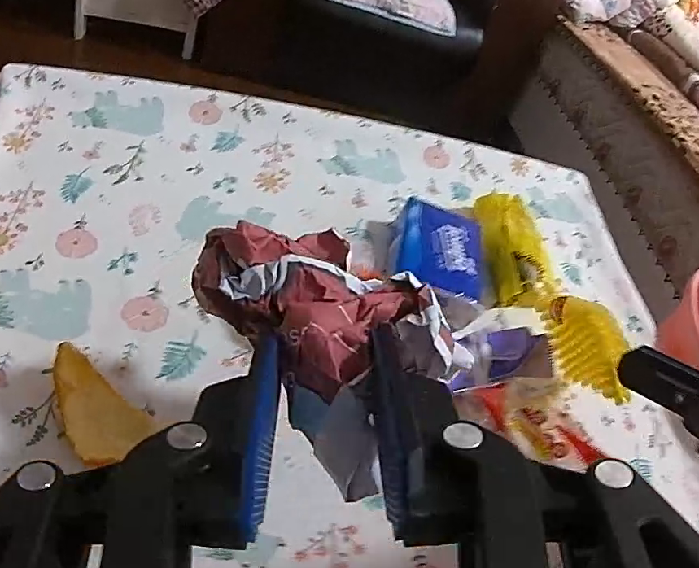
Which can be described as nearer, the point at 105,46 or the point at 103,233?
the point at 103,233

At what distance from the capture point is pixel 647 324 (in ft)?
1.11

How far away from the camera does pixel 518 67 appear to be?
125.6 cm

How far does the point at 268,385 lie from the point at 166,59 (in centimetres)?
140.7

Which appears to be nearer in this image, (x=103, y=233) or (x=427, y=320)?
(x=427, y=320)

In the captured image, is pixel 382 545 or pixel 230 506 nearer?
pixel 230 506

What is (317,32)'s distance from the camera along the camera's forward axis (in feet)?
3.78

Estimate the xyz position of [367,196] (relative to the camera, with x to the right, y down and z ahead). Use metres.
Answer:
(0.012, -0.060, 0.341)

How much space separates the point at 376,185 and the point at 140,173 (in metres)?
0.16

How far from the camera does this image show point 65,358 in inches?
6.97

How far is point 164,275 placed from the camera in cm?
24.7

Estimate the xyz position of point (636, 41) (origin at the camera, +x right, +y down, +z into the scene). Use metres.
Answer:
(0.854, -0.667, 1.158)

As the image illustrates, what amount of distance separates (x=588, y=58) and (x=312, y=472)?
47.57 inches

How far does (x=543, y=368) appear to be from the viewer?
225mm

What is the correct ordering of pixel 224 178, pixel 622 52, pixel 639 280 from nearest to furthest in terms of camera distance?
1. pixel 224 178
2. pixel 639 280
3. pixel 622 52

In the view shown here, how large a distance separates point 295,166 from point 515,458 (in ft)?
0.95

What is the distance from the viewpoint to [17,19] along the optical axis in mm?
1166

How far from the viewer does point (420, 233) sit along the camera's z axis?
11.40 inches

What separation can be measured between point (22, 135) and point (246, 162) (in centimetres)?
15.5

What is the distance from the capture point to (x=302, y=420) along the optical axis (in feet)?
0.39

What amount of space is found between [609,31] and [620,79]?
409 millimetres

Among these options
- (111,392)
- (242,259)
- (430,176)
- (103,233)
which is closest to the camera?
(242,259)

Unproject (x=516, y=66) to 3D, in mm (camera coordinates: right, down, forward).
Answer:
(476, -594, 1251)
